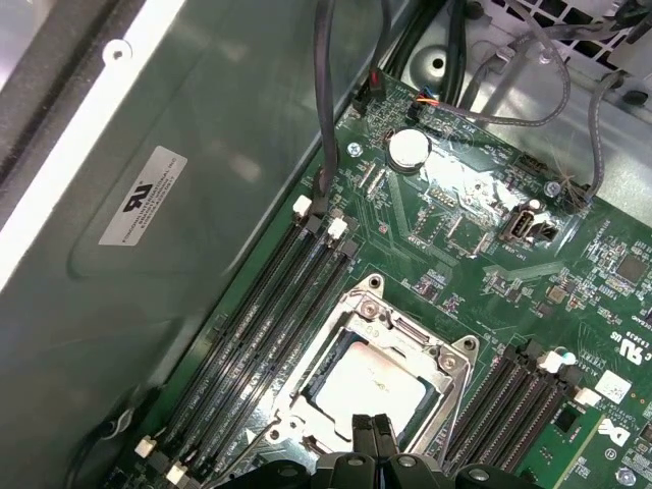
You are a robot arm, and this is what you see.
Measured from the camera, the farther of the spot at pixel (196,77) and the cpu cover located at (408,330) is the cpu cover located at (408,330).
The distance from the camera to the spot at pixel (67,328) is 11cm.
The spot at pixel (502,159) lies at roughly 20cm from the camera.
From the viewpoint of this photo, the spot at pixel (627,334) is 19cm away.
